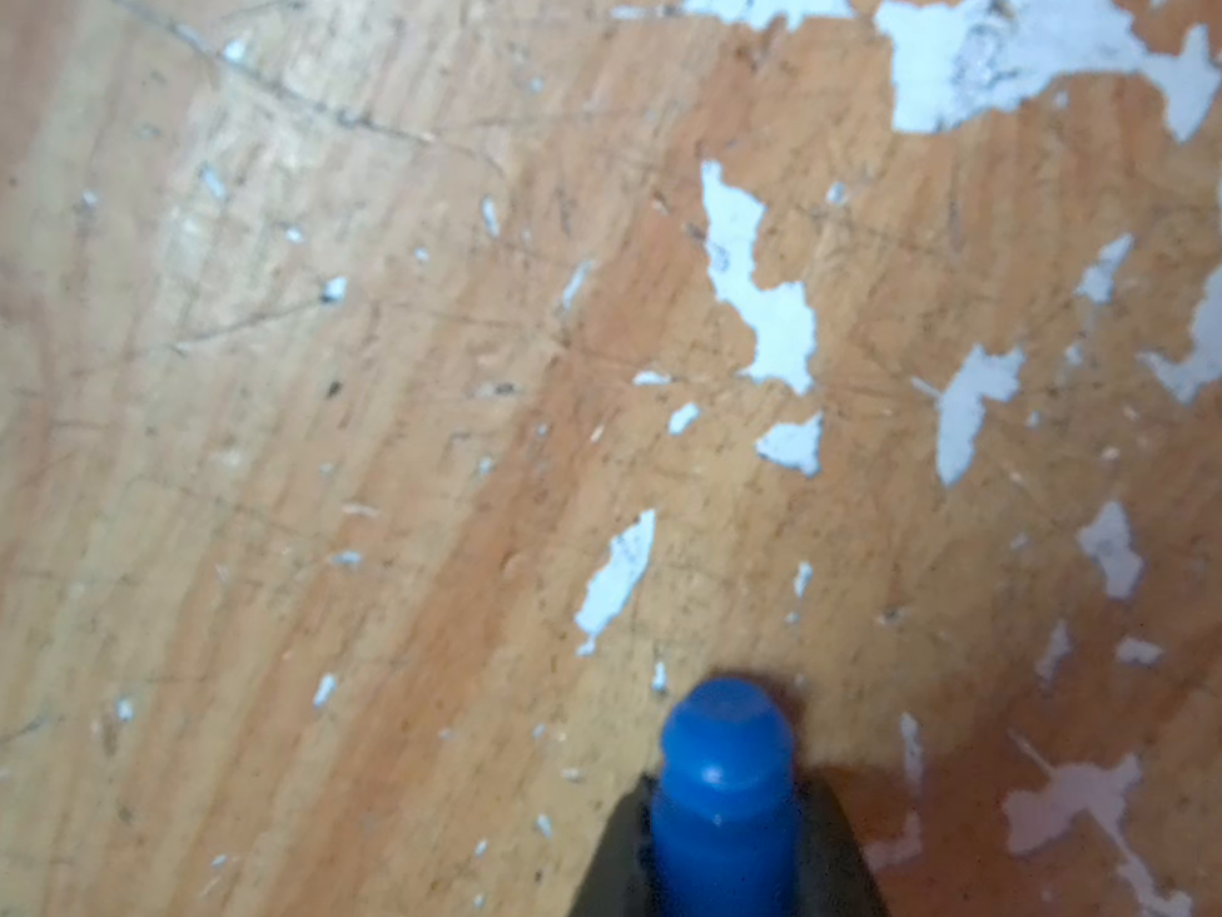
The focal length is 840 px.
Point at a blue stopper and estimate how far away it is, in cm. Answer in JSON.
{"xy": [721, 806], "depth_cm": 8.3}
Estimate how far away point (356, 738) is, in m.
0.095
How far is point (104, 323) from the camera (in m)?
0.083
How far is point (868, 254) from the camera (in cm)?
8.2
